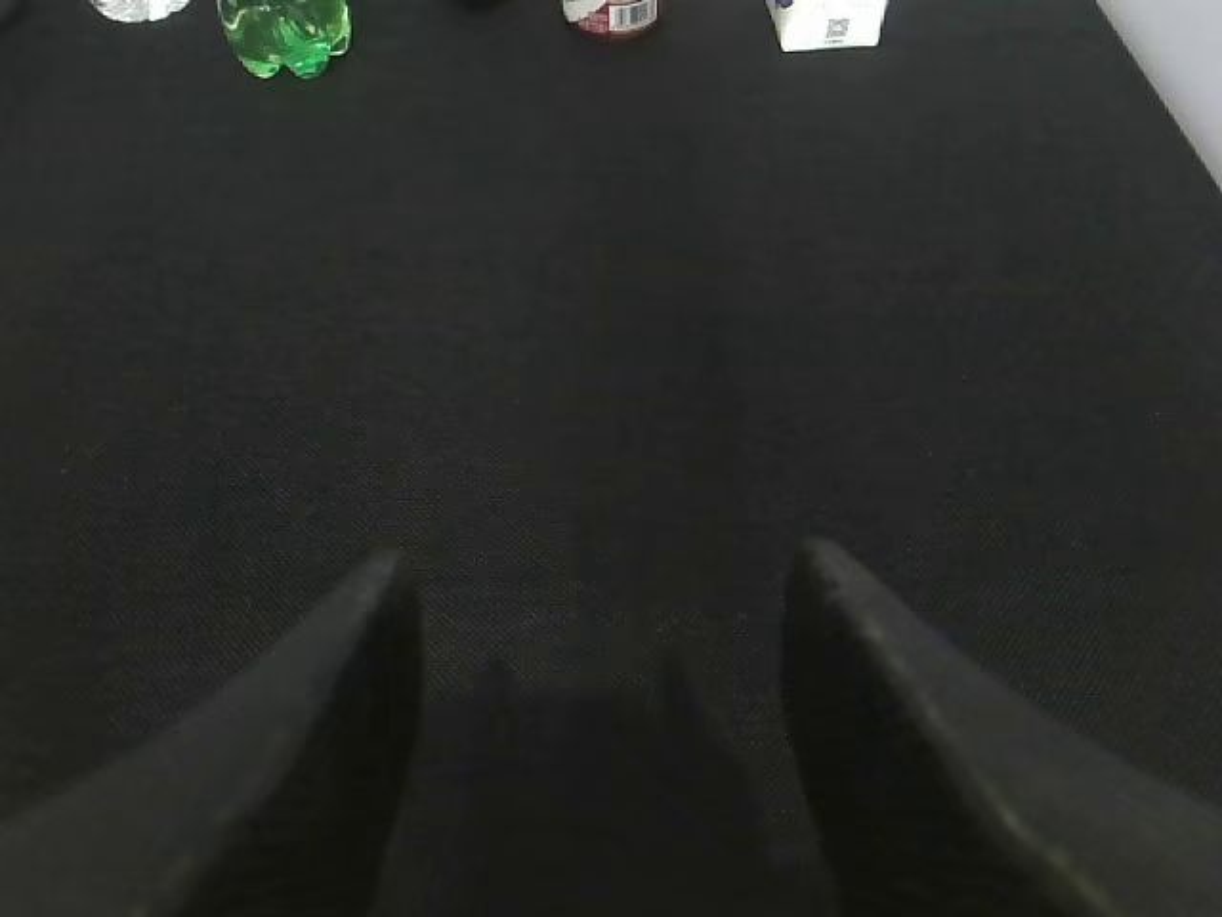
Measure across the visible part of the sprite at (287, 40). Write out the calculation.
Physical size ~ 5.4 cm
Edge pixels: (228, 40), (352, 40)
Apparent size = 352 - 228 = 124 px
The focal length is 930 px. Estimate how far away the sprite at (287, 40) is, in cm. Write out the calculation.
Depth = focal length * physical size / apparent size = 930 * 5.4 / 124 = 40.5 cm
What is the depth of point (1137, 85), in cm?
42.6
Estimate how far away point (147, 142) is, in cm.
40.7
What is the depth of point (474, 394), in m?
0.324
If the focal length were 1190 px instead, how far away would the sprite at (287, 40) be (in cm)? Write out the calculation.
Depth = focal length * physical size / apparent size = 1190 * 5.4 / 124 = 51.8 cm
